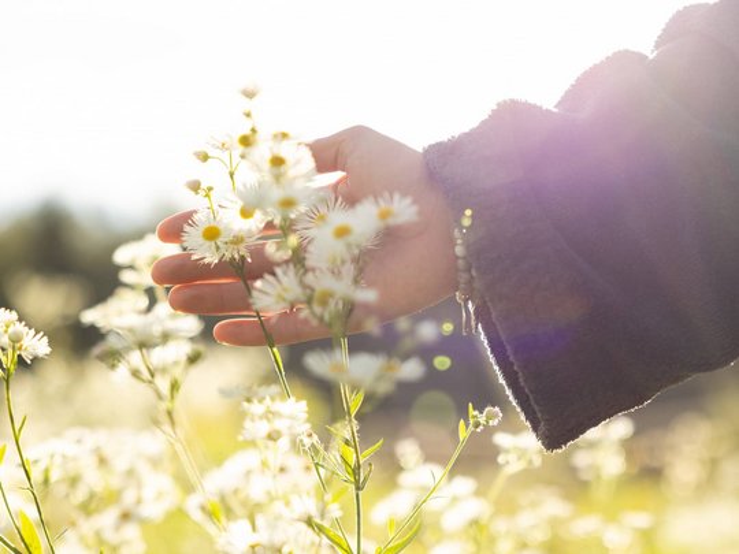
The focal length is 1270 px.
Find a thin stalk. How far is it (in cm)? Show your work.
Pixel: (177, 437)
Endpoints: (140, 348), (219, 528)
Apparent span = √((219 − 140)² + (528 − 348)²) = 197 px
Physical span ≈ 11.7 cm
Distance from the camera = focal length × physical span / apparent span = 1270 × 11.7 / 197 = 75.4 cm
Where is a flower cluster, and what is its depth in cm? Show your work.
Pixel: (289, 226)
Endpoints: (196, 155), (374, 292)
Apparent span = √((374 − 196)² + (292 − 155)²) = 225 px
Physical span ≈ 11.7 cm
Distance from the camera = focal length × physical span / apparent span = 1270 × 11.7 / 225 = 66.0 cm
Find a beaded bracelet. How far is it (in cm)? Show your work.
Pixel: (464, 275)
Endpoints: (463, 212), (467, 334)
Apparent span = √((467 − 463)² + (334 − 212)²) = 122 px
Physical span ≈ 8.0 cm
Distance from the camera = focal length × physical span / apparent span = 1270 × 8.0 / 122 = 83.3 cm
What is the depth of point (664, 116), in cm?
86.1
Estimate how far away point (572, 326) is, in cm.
80.6
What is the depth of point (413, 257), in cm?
85.7
